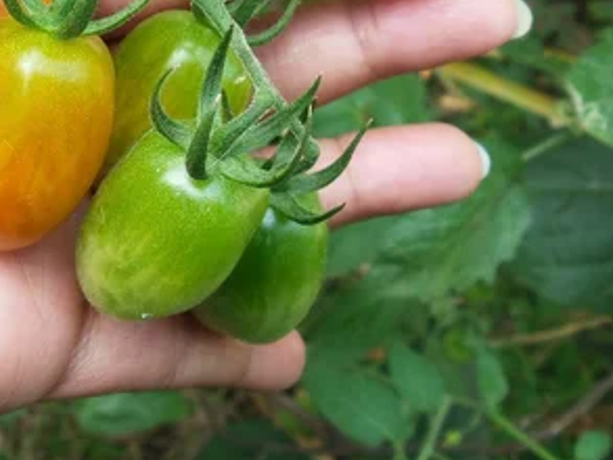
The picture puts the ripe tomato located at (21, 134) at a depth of 27 cm.
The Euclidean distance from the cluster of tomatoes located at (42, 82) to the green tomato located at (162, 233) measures 3 cm.
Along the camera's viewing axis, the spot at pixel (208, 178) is 26 cm out.
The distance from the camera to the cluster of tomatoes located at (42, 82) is 26 cm.
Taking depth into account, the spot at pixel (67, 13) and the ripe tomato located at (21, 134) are 2 cm apart.
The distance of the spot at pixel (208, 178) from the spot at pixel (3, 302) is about 6 cm.
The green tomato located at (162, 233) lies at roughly 26 cm from the camera.
